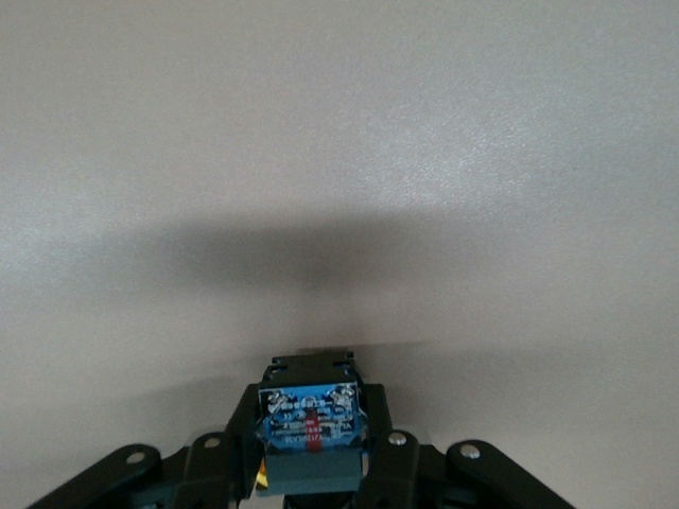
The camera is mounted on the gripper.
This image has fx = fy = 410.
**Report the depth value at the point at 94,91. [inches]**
6.3 inches from the camera.

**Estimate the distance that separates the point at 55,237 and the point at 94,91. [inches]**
Around 2.4 inches.

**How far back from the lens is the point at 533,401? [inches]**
6.4 inches, roughly.

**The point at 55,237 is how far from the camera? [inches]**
I'd say 6.6 inches.

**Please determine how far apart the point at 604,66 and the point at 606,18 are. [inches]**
I get 0.6 inches.

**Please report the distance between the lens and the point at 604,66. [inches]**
Roughly 5.7 inches.

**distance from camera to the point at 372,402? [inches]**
Roughly 5.6 inches from the viewpoint.

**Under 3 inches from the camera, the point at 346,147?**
No.

